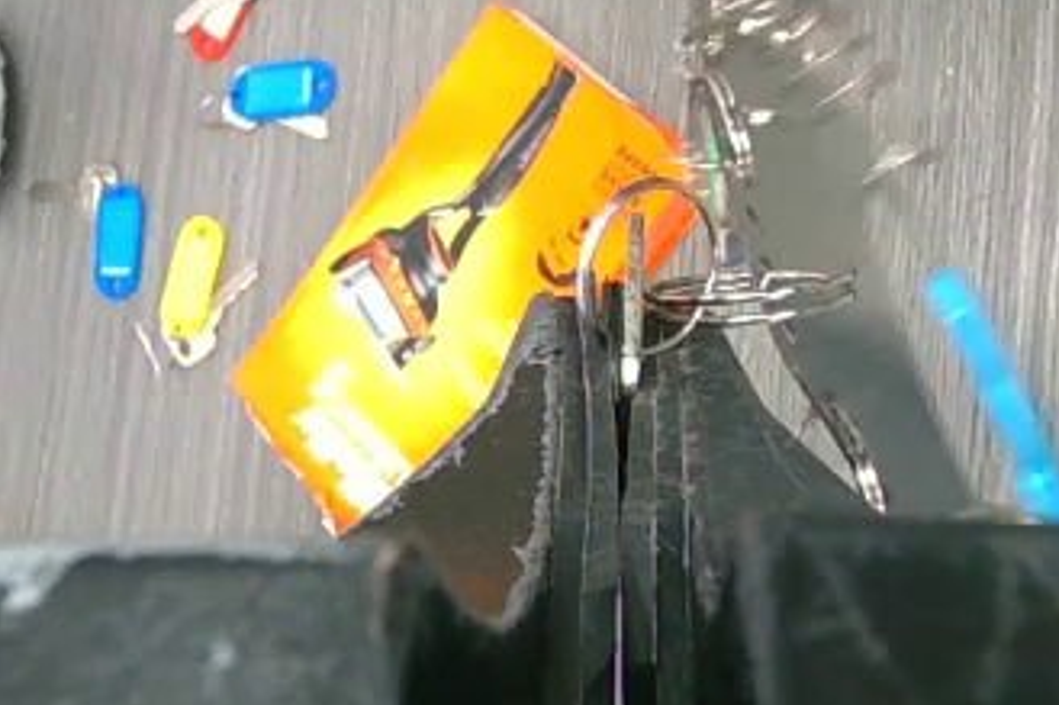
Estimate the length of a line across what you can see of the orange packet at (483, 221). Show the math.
True size ≈ 17.8 cm
Opposite edges: (294, 466), (595, 77)
Size in pixels = sqrt((595 - 294)^2 + (466 - 77)^2) = 492 px
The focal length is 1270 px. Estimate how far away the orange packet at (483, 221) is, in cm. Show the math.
Depth = focal length * true size / size in pixels = 1270 * 17.8 / 492 = 45.9 cm
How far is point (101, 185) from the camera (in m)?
0.533
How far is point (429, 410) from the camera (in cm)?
43.4
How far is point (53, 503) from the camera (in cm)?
52.3
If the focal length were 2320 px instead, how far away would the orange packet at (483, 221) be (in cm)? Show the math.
Depth = focal length * true size / size in pixels = 2320 * 17.8 / 492 = 83.9 cm
